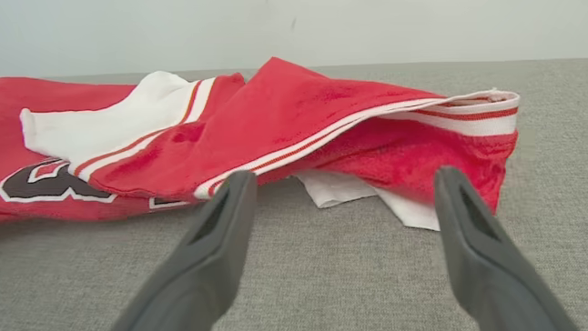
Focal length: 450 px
Tell me how far into the scene the spot at <490, 47> sits, measured from the camera. (in millimeters) 610
Tell me how far into the scene the spot at <512, 182> sits, measured from the camera. (in millimeters) 258
Tell me how far into the scene the spot at <13, 57> sits, measured from the camera. (in millimeters) 766
Tell me how far into the scene the spot at <180, 0> sits, measured from the camera. (in millimeters) 666
